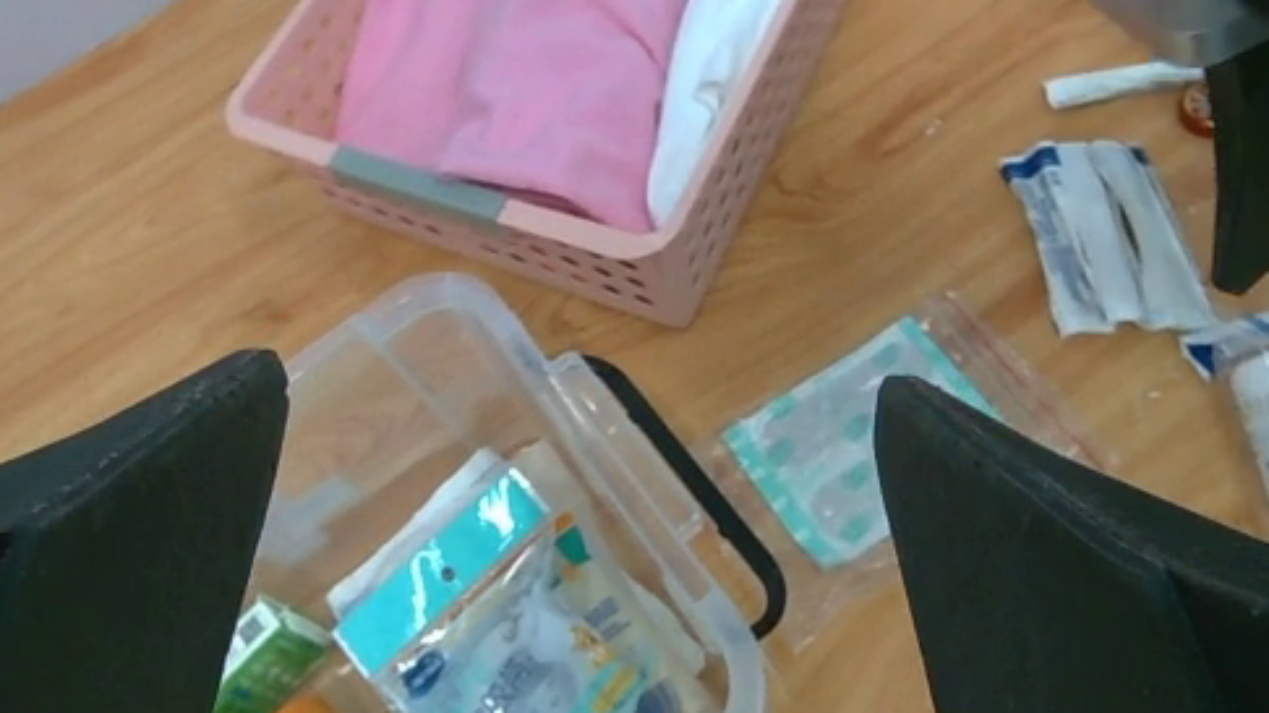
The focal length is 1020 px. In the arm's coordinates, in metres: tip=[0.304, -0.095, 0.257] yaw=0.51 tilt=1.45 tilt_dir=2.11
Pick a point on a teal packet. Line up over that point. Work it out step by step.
Teal packet: at (805, 447)
Going straight down, the gripper lands at: (698, 603)
Offset right in the image ≈ 0.026 m
Offset up in the image ≈ 0.086 m
Image right, in the arm's axes = (cos(yaw), sin(yaw)) = (cos(0.51), sin(0.51)) = (0.873, 0.488)
Image up, in the arm's axes = (-sin(yaw), cos(yaw)) = (-0.488, 0.873)
Move = offset right × image right + offset up × image up = 0.026 × (0.873, 0.488) + 0.086 × (-0.488, 0.873) = (-0.019, 0.088) m
Target = tip + move = (0.304, -0.095) + (-0.019, 0.088) = (0.285, -0.007) m
Length of the move = √((-0.019)² + 0.088²) = 0.090 m
Lined up before the move (within 0.02 m)? 0.090 ≥ 0.02, so no
